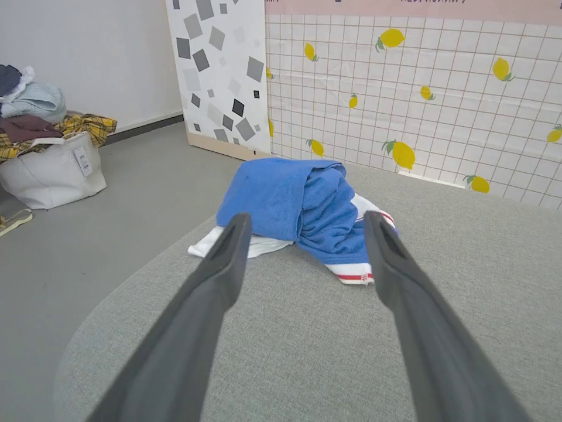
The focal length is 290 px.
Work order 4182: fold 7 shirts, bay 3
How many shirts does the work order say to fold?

7 shirts

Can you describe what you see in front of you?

A crumpled blue and white garment lies on a grey surface between two dark gripper fingers, with a patterned backdrop behind it and a white bag piled with clothes off to the left.

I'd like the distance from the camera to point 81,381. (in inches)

10.4 in.

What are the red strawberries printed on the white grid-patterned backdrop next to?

The fruits printed on the grid-patterned backdrop are yellow lemons, not red strawberries.

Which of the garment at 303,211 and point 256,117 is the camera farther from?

Point 256,117.

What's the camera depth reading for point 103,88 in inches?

58.9 in.

